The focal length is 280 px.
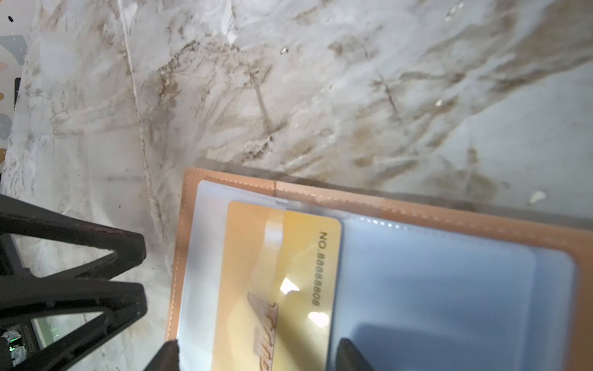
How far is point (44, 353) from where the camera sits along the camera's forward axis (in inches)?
3.64

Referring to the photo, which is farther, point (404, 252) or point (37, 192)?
point (37, 192)

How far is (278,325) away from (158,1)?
0.667 feet

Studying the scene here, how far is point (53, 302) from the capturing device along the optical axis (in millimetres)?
88

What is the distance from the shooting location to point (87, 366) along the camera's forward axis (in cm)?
19.9

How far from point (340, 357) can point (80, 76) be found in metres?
0.300

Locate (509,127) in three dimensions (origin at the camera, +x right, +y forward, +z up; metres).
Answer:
(0.060, 0.092, 0.015)

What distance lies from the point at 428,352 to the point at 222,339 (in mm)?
87

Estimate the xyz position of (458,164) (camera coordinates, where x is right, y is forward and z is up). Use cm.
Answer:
(4.9, 9.7, 0.6)

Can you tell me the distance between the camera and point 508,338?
8.4 centimetres

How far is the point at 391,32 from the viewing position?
11.0cm

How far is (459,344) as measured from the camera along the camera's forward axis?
0.290ft

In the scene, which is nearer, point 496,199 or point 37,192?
point 496,199

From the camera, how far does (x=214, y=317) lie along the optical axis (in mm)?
133

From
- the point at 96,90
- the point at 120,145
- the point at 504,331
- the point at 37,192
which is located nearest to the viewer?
the point at 504,331

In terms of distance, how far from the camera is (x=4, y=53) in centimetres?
36.1

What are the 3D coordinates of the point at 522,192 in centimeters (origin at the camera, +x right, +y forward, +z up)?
(6.2, 8.9, -0.2)

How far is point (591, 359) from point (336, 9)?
12.7cm

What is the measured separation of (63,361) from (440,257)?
138 mm

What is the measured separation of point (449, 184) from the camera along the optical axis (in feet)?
0.319

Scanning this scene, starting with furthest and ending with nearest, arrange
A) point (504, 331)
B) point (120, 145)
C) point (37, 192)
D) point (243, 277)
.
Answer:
point (37, 192)
point (120, 145)
point (243, 277)
point (504, 331)

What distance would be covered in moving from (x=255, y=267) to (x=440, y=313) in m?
0.069
